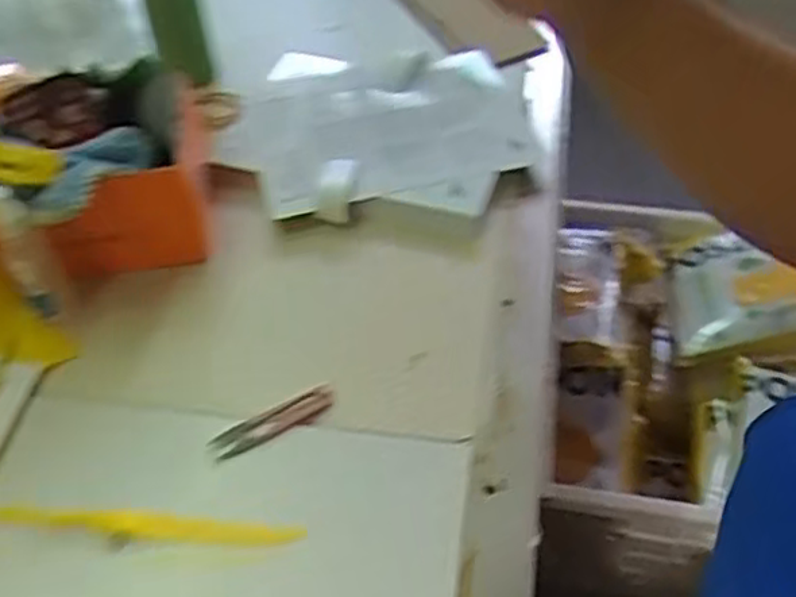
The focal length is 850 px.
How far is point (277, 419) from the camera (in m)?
0.677
